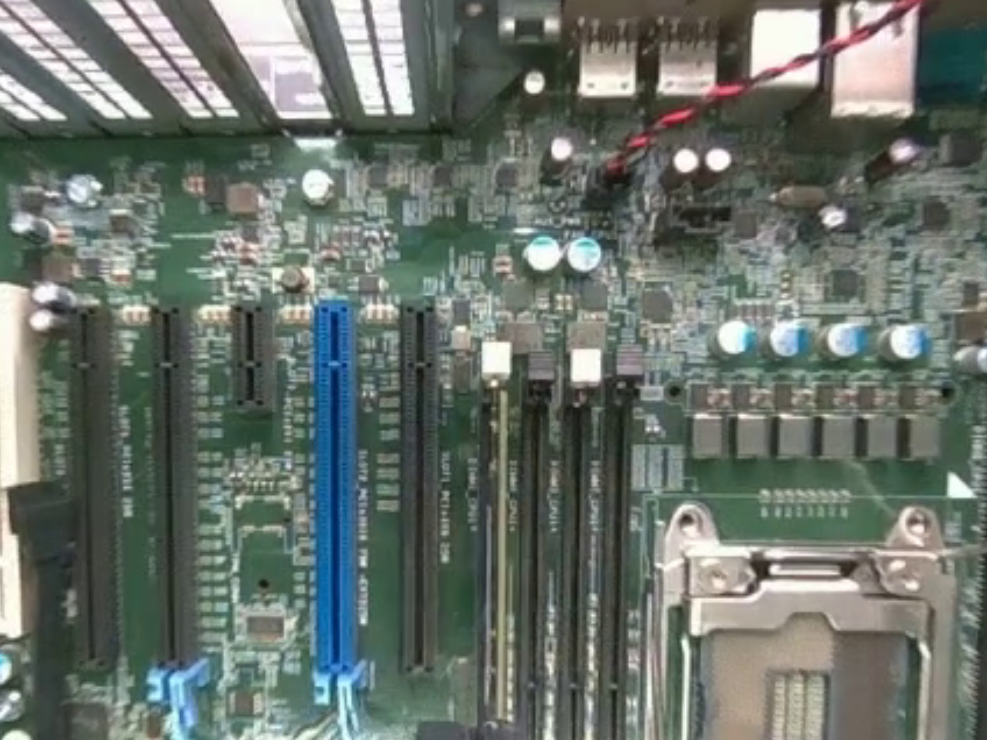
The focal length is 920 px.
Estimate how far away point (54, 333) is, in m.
0.23
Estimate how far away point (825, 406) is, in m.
0.22
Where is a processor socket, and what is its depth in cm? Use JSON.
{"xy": [801, 706], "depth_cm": 22.9}
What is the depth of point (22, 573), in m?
0.22
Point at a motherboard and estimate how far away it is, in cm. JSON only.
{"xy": [501, 422], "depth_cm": 21.6}
